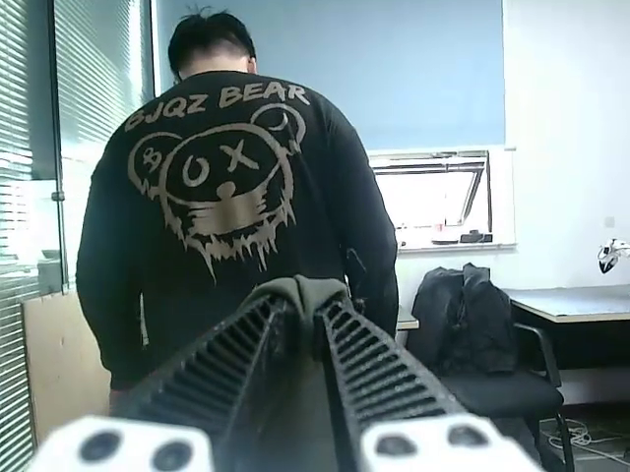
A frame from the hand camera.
depth order the spot at (408, 431) vs the spot at (114, 209) - farther: The spot at (114, 209).
straight-line distance the spot at (114, 209) to the spot at (408, 431): 0.72 m.
the spot at (80, 174) distance from the spot at (424, 258): 1.82 m.
camera range to the spot at (80, 174): 1.54 m.
depth to the spot at (576, 140): 2.62 m.
measured depth of the spot at (592, 66): 2.60 m.
distance camera to the spot at (424, 258): 2.62 m.
